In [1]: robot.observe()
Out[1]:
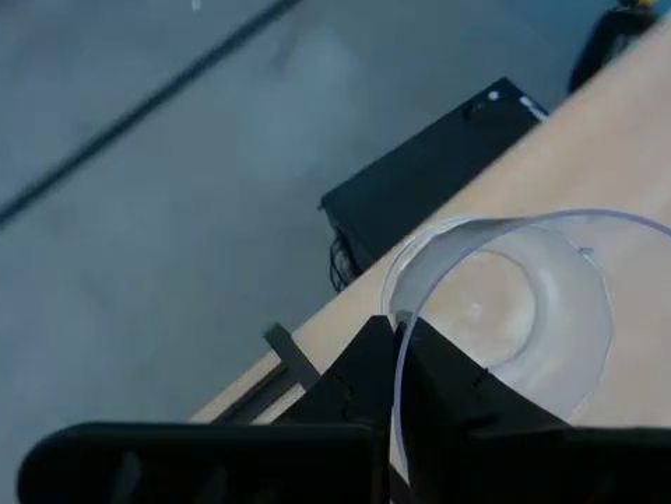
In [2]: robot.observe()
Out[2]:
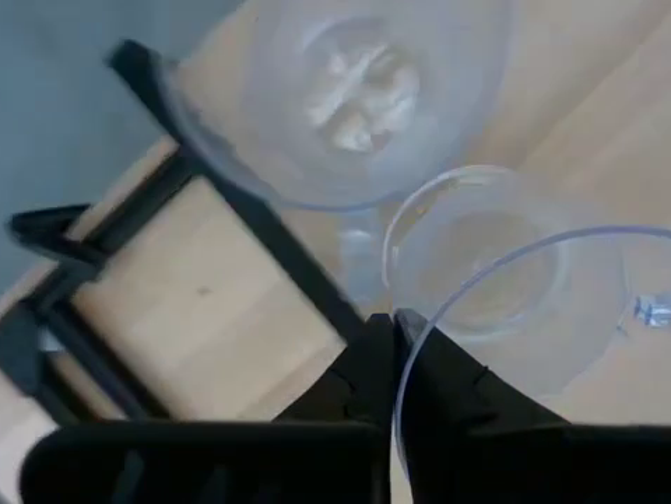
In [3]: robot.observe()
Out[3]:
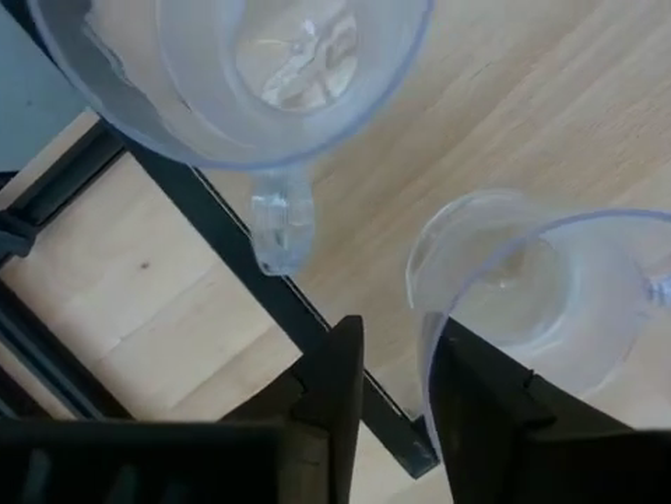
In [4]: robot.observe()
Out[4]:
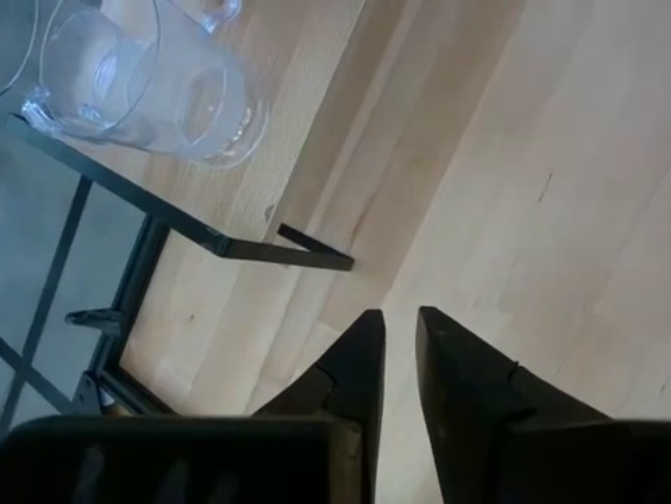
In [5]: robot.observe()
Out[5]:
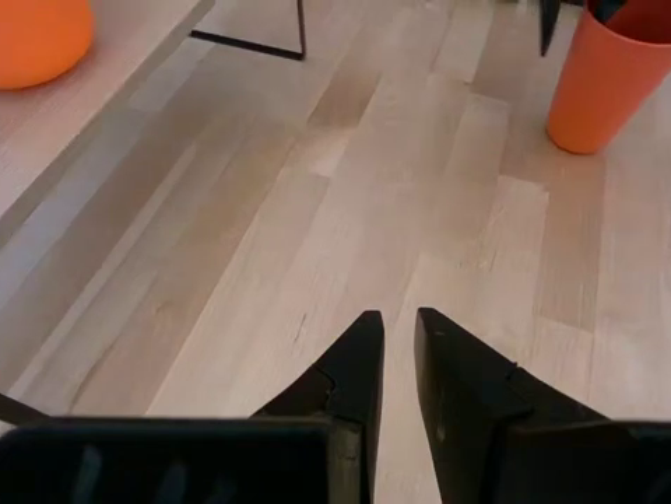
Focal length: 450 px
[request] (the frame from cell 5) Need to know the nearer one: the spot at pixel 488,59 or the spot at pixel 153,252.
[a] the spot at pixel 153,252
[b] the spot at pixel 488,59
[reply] a
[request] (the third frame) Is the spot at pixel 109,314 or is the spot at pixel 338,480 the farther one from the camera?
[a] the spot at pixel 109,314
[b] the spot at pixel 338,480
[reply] a
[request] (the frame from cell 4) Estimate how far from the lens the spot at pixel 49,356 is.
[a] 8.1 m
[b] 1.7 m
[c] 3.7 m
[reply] b
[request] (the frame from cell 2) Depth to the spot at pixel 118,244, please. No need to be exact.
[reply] 0.4 m
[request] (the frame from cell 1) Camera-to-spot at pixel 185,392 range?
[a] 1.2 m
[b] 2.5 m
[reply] a
